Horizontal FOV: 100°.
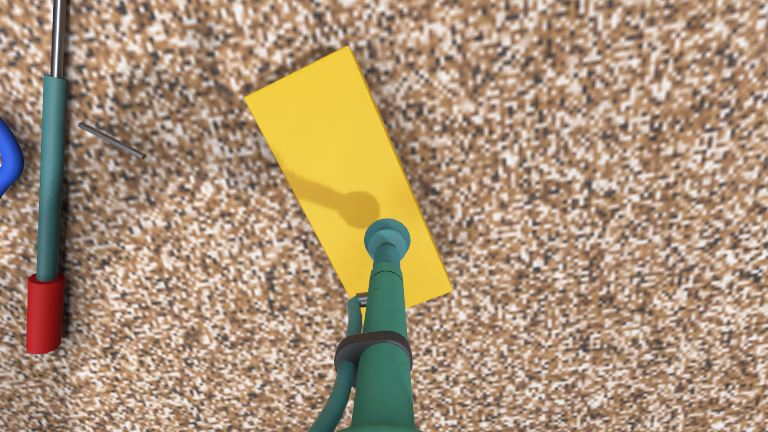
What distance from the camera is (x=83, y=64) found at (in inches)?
11.80

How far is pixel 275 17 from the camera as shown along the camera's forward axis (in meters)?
0.286

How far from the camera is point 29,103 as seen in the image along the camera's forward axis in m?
0.311

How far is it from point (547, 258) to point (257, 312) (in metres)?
0.327

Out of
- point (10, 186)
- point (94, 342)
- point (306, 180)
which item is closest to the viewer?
point (306, 180)

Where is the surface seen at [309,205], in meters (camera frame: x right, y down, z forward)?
(-0.062, -0.009, 0.273)

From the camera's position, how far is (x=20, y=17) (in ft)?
0.950

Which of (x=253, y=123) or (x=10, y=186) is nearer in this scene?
(x=253, y=123)

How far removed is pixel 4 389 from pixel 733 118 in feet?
2.856

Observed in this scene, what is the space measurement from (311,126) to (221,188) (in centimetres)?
14.0

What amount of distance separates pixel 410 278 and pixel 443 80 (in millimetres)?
182

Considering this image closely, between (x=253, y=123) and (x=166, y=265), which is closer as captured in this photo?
(x=253, y=123)

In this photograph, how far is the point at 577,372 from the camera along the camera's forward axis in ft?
1.278

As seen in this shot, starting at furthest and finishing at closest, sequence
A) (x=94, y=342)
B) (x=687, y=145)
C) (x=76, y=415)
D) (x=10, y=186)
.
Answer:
(x=76, y=415)
(x=94, y=342)
(x=10, y=186)
(x=687, y=145)

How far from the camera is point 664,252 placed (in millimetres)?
343

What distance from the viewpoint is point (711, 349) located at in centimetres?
37.7

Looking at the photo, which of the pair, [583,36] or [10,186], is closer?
[583,36]

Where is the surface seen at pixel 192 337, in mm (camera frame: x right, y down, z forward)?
(-226, 143, 385)

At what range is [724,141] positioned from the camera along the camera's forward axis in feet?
1.015

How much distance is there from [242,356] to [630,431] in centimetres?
49.5

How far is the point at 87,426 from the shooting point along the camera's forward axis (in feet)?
1.407

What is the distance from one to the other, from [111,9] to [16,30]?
92 millimetres

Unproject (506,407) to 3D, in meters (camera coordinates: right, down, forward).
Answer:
(0.153, 0.239, 0.407)
